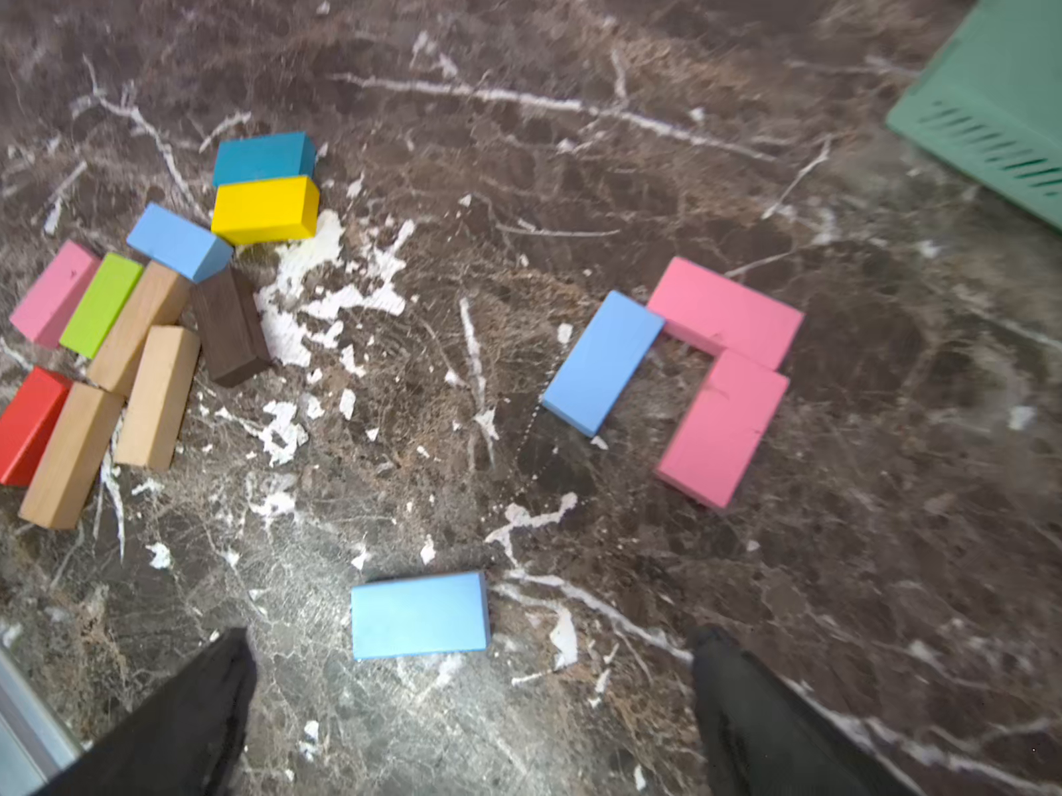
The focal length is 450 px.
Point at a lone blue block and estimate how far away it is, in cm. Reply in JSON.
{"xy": [420, 614], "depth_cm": 19.7}
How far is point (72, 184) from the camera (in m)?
0.321
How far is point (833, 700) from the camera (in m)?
0.176
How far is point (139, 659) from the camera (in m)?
0.232
